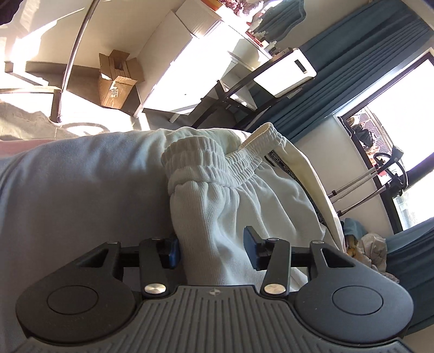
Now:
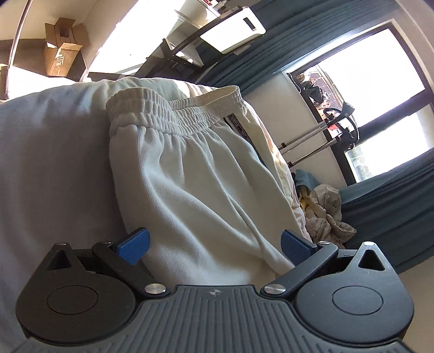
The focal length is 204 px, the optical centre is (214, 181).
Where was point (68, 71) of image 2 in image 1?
[122, 105]
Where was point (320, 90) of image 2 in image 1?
[369, 133]
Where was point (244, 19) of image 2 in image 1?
[295, 61]
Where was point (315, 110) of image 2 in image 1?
[366, 155]
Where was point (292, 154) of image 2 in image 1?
[342, 203]
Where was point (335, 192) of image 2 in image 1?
[381, 241]
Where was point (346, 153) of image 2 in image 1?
[395, 199]
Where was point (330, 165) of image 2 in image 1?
[378, 213]
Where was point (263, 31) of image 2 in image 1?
[314, 74]
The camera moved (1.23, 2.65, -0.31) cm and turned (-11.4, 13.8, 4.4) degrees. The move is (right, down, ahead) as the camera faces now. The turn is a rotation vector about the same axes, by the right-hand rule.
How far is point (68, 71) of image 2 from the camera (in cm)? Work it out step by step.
Same point in image 1: (122, 105)
Lens distortion: too large to triangulate
Estimated depth ≈ 77.3 cm
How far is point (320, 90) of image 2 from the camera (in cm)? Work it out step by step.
Same point in image 1: (369, 133)
Lens distortion: too large to triangulate
Estimated depth ≈ 164.0 cm
